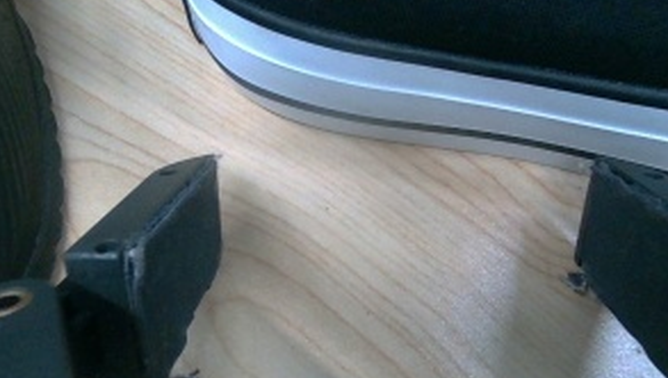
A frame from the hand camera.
Please report the distance between the lens and the point at column 96, row 278.
Answer: about 6.2 cm
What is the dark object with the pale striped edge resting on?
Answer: a wood-grain surface
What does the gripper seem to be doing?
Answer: approaching an object with its jaws open
Please report the distance between the lens and the spot at column 504, row 64.
Answer: about 8.3 cm
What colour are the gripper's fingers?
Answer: black
